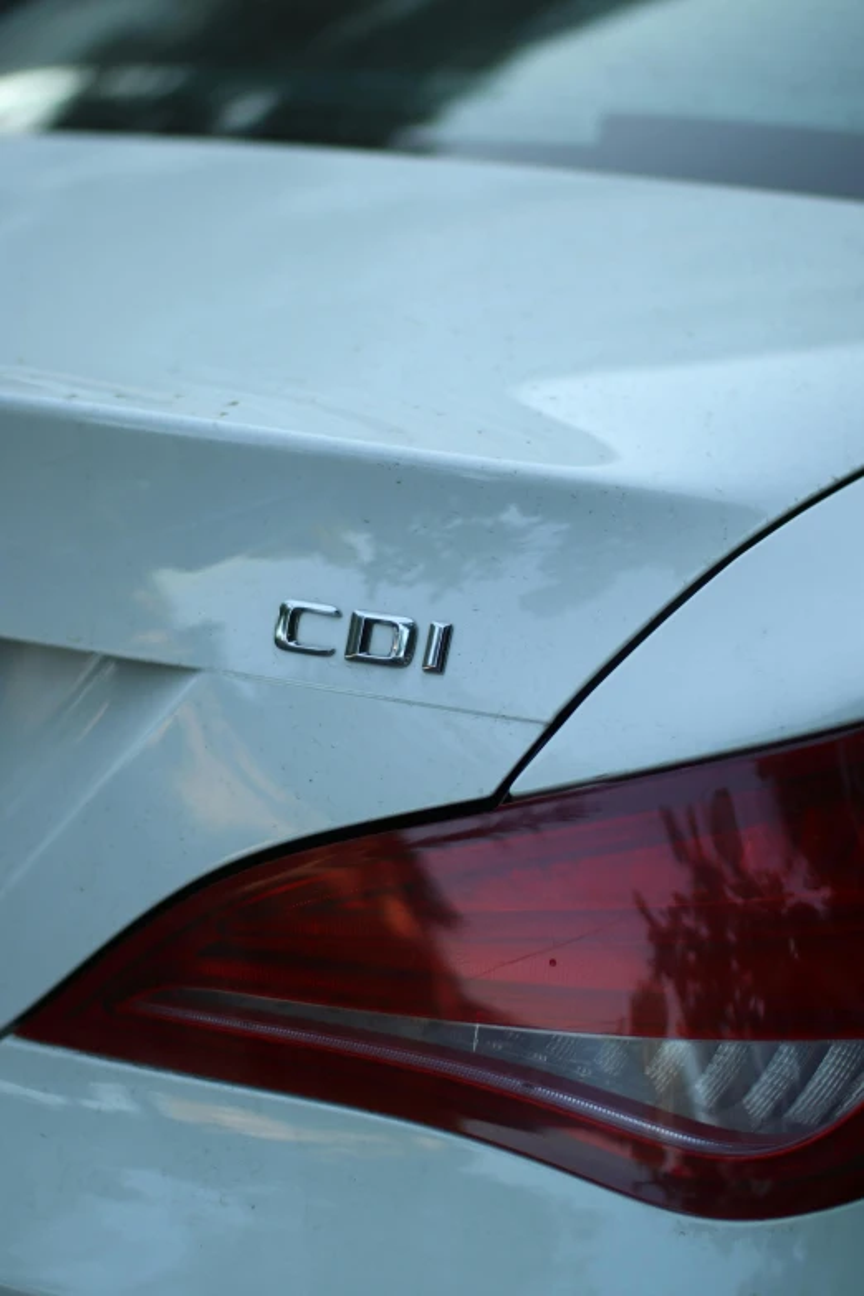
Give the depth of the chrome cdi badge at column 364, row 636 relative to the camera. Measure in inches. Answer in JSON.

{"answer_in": 39.1}

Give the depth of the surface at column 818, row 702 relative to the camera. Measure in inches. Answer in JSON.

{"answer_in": 38.2}

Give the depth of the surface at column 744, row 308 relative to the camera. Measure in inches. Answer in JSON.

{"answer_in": 46.8}

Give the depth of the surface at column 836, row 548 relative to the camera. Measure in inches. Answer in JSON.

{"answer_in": 39.1}

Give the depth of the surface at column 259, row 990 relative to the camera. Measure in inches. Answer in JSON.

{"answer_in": 41.1}

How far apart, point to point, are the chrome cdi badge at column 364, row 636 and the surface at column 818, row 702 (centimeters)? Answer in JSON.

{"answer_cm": 20.3}

